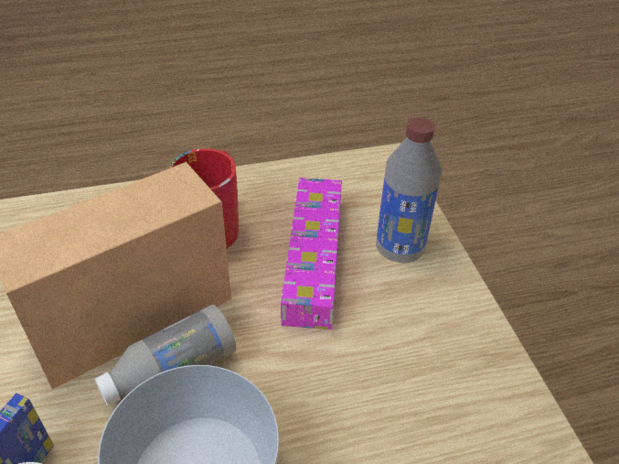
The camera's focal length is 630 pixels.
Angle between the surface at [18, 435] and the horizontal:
90°
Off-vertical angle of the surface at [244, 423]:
28°
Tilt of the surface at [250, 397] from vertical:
6°
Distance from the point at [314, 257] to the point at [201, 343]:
173 millimeters
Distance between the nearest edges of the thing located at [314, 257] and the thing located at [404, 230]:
49 millimeters
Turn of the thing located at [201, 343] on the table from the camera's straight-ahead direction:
53°
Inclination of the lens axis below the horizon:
45°
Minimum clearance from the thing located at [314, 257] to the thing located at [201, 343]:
65 millimeters
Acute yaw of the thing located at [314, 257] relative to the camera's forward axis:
3°
